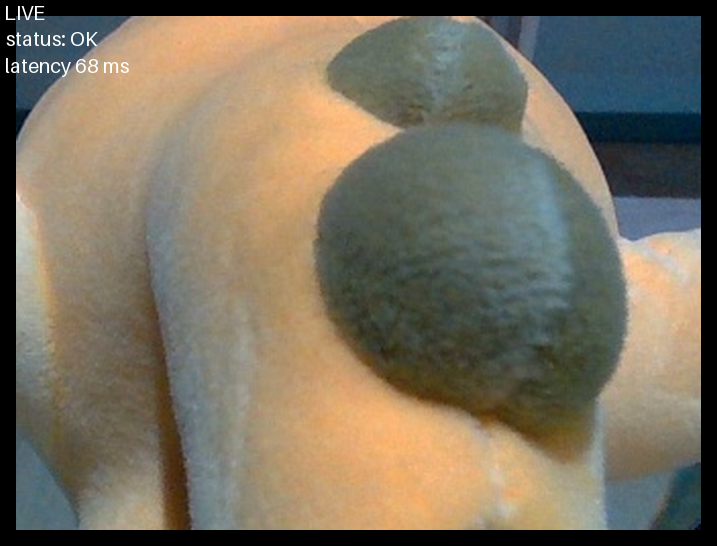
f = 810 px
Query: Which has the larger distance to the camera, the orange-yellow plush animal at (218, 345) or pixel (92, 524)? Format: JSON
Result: {"value": "pixel (92, 524)"}
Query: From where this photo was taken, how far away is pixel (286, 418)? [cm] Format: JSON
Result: {"value_cm": 6.3}
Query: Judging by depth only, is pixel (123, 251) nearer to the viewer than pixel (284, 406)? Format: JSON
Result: {"value": false}
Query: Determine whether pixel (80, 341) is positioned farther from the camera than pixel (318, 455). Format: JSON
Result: {"value": true}
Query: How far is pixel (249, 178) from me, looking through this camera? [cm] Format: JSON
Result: {"value_cm": 7.0}
